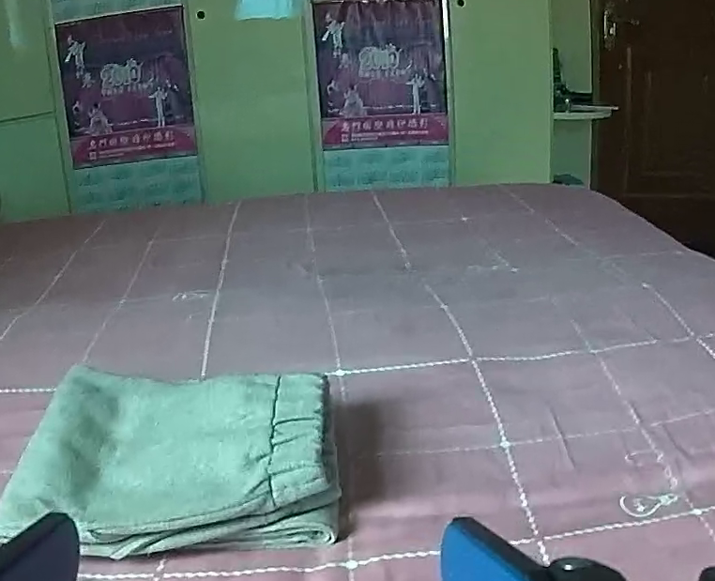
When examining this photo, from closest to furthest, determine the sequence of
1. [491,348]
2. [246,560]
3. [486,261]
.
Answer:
[246,560] < [491,348] < [486,261]

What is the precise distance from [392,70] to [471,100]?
0.269 metres

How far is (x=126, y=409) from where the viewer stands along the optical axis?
65.2 cm

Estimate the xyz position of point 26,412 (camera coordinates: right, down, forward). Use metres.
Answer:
(-0.379, 0.136, 0.721)

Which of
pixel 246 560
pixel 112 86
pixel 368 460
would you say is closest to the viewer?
pixel 246 560

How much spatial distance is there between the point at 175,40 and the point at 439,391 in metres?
1.619

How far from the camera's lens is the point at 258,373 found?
78.8cm

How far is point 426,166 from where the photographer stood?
2.197 m

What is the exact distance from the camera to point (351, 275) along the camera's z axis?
3.538ft

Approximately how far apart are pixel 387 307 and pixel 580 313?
267 mm

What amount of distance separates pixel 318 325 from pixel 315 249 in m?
0.326

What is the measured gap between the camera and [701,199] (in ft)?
9.244

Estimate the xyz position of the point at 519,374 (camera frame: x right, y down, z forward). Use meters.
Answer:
(0.184, 0.091, 0.763)

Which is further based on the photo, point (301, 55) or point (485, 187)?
point (301, 55)

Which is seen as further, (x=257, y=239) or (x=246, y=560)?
(x=257, y=239)

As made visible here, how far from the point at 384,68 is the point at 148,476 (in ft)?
5.735

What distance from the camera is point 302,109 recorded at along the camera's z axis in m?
2.083

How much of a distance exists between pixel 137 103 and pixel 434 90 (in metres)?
0.919

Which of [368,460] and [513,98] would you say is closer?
[368,460]

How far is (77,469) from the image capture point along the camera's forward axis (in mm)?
564

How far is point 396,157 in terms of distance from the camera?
7.134 ft

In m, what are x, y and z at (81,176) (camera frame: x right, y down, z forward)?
(-0.864, -0.376, 2.052)

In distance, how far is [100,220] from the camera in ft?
4.974
